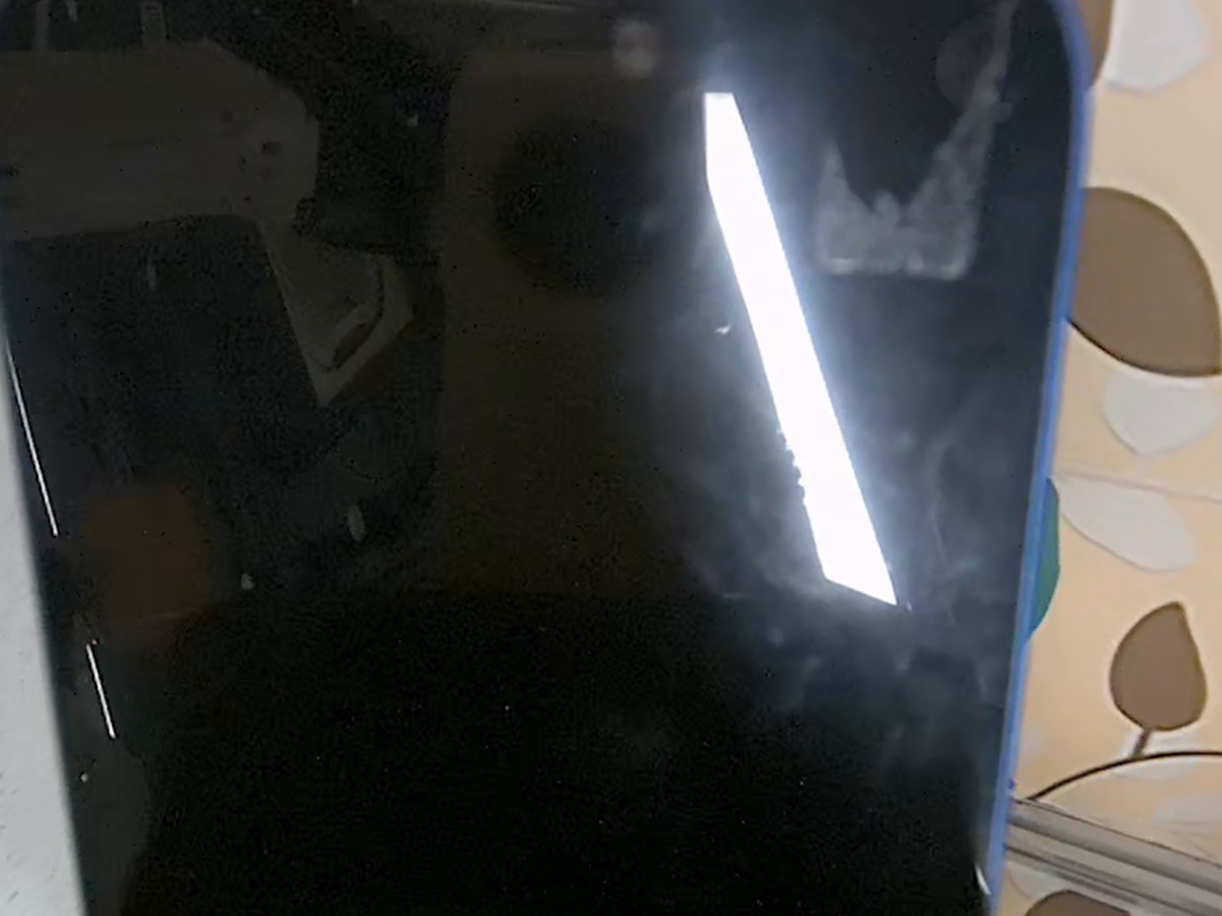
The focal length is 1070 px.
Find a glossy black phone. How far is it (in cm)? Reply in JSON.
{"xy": [530, 250], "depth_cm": 7.5}
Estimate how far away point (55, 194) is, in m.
0.077
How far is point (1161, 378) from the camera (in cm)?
54.6
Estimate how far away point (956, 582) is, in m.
0.080
